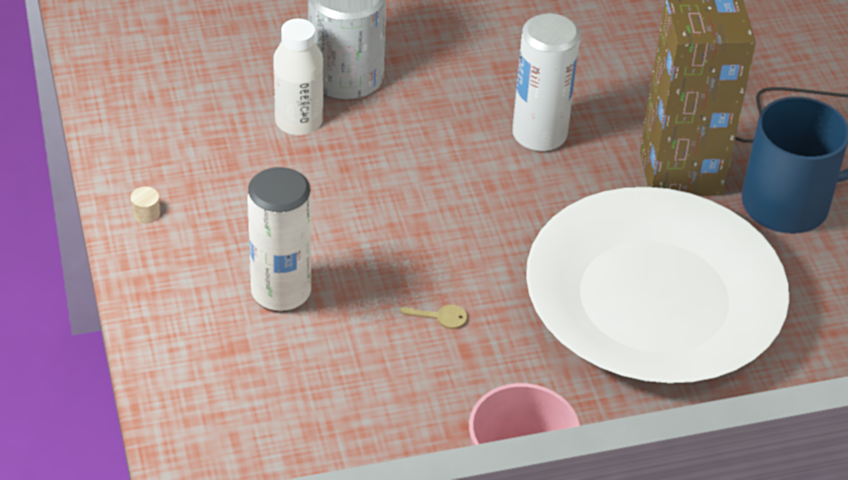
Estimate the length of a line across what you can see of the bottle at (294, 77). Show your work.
True size ≈ 4.5 cm
Edges: (274, 77), (322, 77)
Size in the image = 322 − 274 = 48 px
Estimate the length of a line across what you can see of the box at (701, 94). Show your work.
True size ≈ 8.7 cm
Edges: (651, 86), (742, 101)
Size in the image = √((742 − 651)² + (101 − 86)²) = 92 px
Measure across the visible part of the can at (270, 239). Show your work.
True size ≈ 5.2 cm
Edges: (249, 239), (310, 239)
Size in the image = 310 − 249 = 61 px
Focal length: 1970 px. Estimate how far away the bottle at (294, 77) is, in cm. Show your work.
Distance from the camera = focal length × true size ÷ size in the image = 1970 × 4.5 ÷ 48 = 184.7 cm
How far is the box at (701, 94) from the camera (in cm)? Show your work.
Distance from the camera = focal length × true size ÷ size in the image = 1970 × 8.7 ÷ 92 = 186.3 cm
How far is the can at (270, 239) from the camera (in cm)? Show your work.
Distance from the camera = focal length × true size ÷ size in the image = 1970 × 5.2 ÷ 61 = 167.9 cm
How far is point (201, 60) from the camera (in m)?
1.961
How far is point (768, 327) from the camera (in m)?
1.721
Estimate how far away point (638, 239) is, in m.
1.809
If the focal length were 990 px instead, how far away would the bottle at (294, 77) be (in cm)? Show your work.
Distance from the camera = focal length × true size ÷ size in the image = 990 × 4.5 ÷ 48 = 92.8 cm
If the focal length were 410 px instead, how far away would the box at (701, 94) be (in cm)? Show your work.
Distance from the camera = focal length × true size ÷ size in the image = 410 × 8.7 ÷ 92 = 38.8 cm
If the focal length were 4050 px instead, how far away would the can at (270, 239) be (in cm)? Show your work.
Distance from the camera = focal length × true size ÷ size in the image = 4050 × 5.2 ÷ 61 = 345.2 cm
